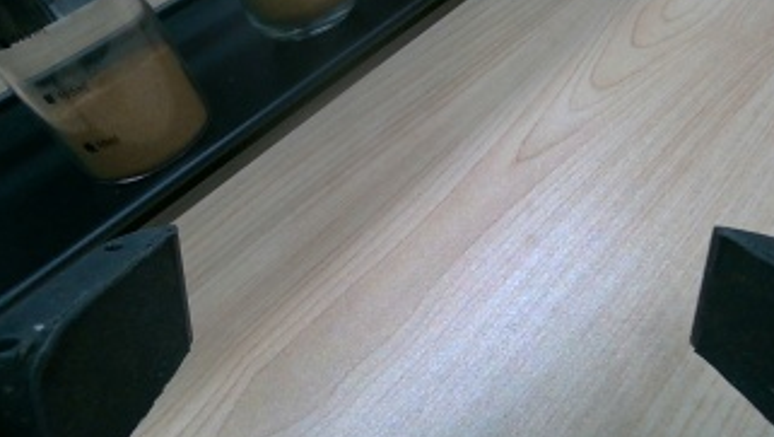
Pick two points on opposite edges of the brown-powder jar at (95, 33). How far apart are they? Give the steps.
Physical span ~ 5.1 cm
Edges: (8, 86), (147, 3)
Span in pixels = sqrt((147 - 8)**2 + (86 - 3)**2) = 162 px
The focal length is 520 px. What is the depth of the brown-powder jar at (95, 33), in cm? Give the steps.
Distance from the camera = focal length * physical span / span in pixels = 520 * 5.1 / 162 = 16.4 cm
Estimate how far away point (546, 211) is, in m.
0.148
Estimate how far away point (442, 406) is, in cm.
11.5
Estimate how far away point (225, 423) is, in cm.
12.6
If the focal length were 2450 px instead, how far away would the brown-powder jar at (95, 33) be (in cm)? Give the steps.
Distance from the camera = focal length * physical span / span in pixels = 2450 * 5.1 / 162 = 77.1 cm
